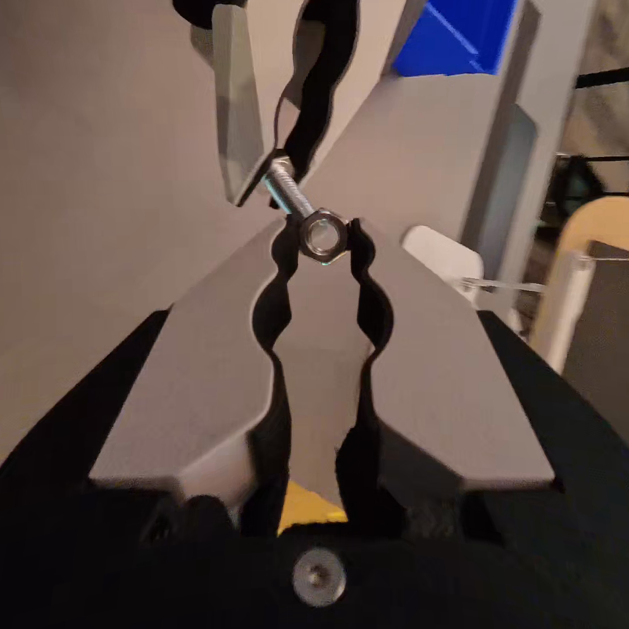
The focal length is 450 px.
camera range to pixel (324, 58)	160 mm
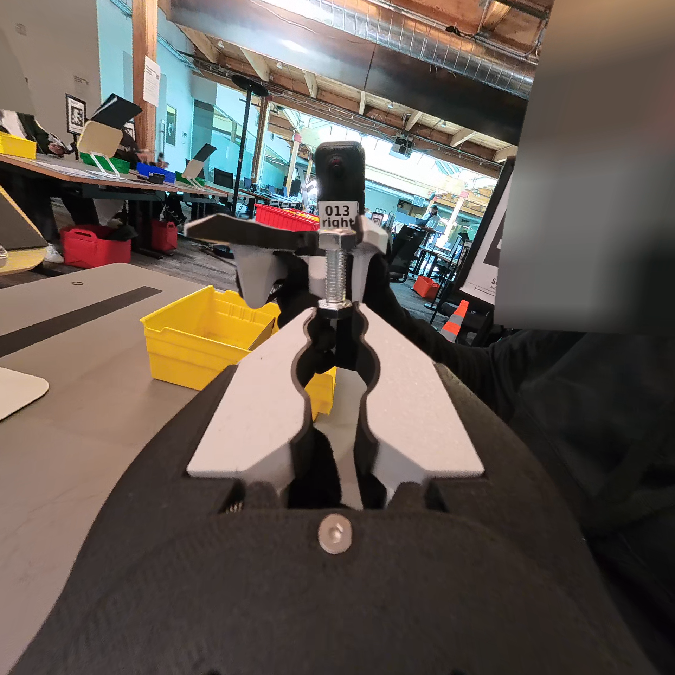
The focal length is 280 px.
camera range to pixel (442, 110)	3596 mm
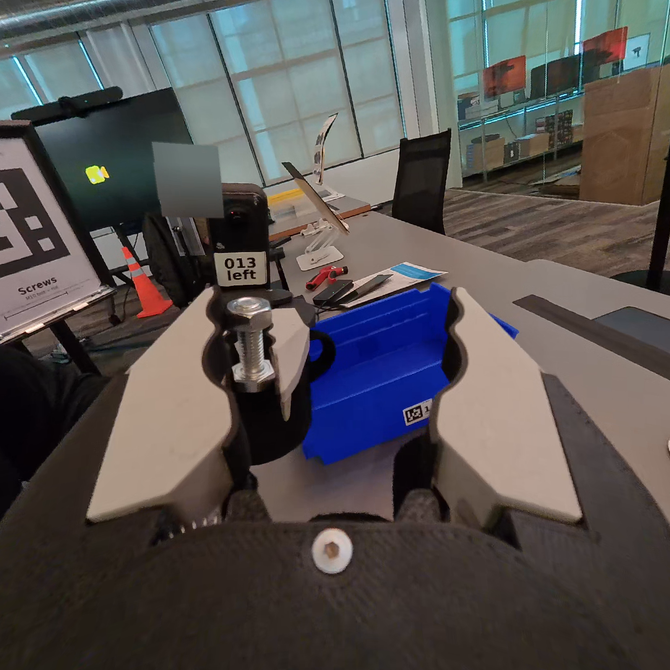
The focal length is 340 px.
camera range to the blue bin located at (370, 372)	584 mm
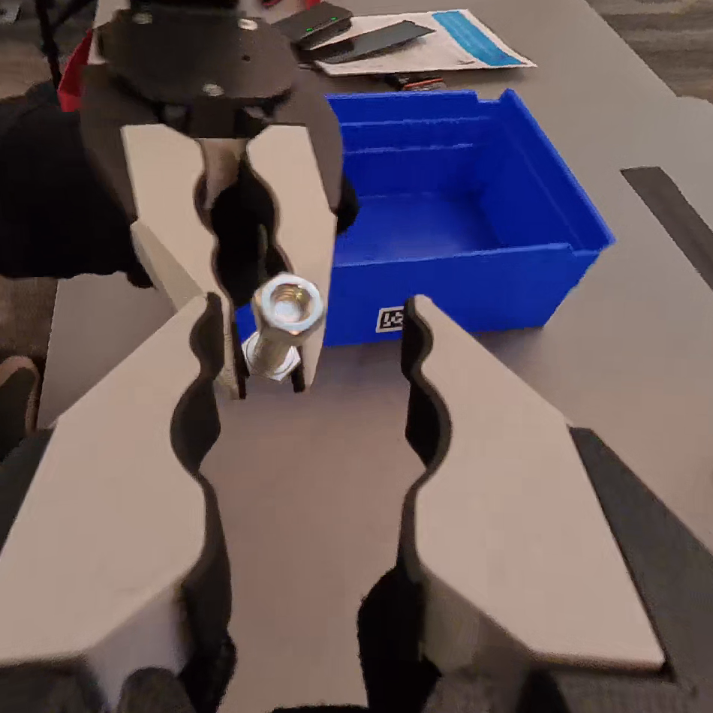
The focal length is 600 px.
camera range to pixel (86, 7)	2298 mm
